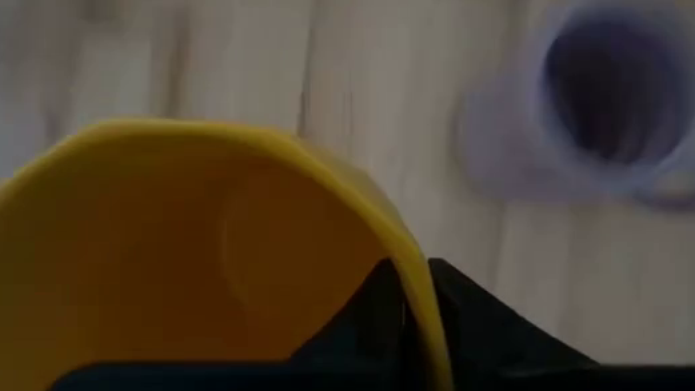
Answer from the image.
lens-to-pixel (564,372) distance (centimetres): 4.1
3D dist pixel (311,68) to pixel (312,292) (centimetres): 16.6
pixel (564,372)–pixel (380,264) distance (centimetres): 6.1
pixel (606,44) camera depth (centimetres): 19.6
nearer item, pixel (311,68) vs pixel (312,292): pixel (312,292)
nearer the camera, pixel (603,34) or pixel (380,264): pixel (380,264)
pixel (372,138) camera depth (centimetres): 27.4
